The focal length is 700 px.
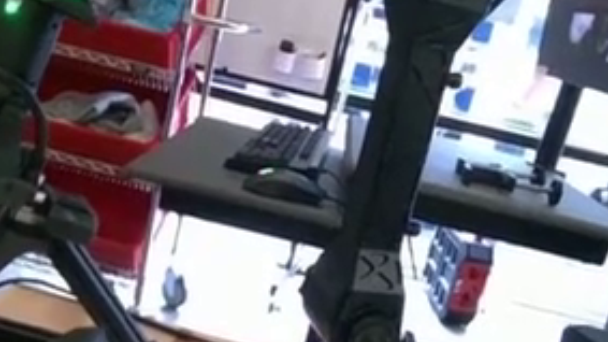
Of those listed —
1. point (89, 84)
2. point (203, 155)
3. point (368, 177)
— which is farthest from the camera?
point (89, 84)

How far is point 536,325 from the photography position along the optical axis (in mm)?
3083

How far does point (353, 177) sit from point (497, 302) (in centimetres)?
283.1

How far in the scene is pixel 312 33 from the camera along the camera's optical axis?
9.569 feet

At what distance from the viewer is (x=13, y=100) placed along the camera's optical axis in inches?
15.82

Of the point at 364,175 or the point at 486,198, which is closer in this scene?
the point at 364,175

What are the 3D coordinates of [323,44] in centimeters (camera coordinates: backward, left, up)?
(-291.3, -7.5, 51.1)

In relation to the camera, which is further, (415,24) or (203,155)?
(203,155)

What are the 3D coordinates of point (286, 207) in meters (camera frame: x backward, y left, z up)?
(-1.000, 0.026, -0.054)

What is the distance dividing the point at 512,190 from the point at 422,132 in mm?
893

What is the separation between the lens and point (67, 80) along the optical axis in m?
2.298

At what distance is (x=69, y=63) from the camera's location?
7.462ft

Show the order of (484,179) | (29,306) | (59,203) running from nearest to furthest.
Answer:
1. (59,203)
2. (29,306)
3. (484,179)

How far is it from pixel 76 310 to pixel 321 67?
2343 millimetres

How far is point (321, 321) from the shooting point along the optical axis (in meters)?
0.520

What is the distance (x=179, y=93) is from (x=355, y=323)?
1.940 m

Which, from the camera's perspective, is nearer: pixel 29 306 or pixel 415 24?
pixel 415 24

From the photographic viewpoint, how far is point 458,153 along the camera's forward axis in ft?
4.910

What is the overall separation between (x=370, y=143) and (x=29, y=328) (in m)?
0.347

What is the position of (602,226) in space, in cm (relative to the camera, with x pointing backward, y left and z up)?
(-121.1, -51.1, -9.8)

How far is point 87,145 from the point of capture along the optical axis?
7.008ft

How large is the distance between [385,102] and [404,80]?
0.067 ft

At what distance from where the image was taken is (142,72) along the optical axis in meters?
2.275
